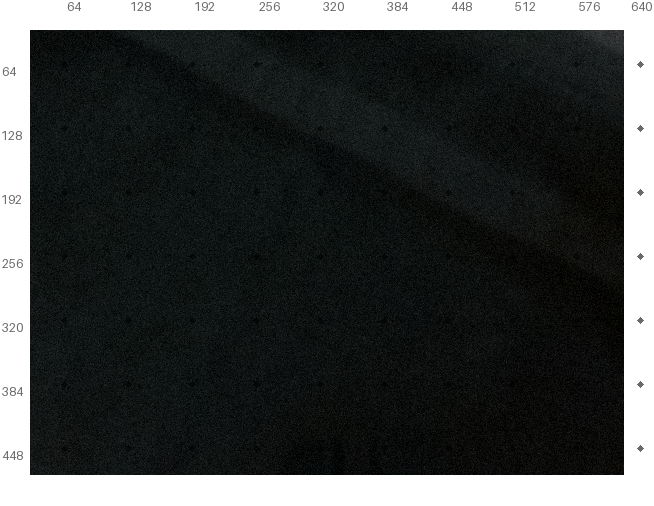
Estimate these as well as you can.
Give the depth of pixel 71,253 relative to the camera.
0.311 meters
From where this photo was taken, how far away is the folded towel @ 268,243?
0.301 meters
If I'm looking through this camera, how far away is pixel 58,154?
0.316 meters
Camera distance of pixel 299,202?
0.300 meters
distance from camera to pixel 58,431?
0.304 meters
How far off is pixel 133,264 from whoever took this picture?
0.307 meters
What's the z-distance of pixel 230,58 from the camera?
0.312 meters
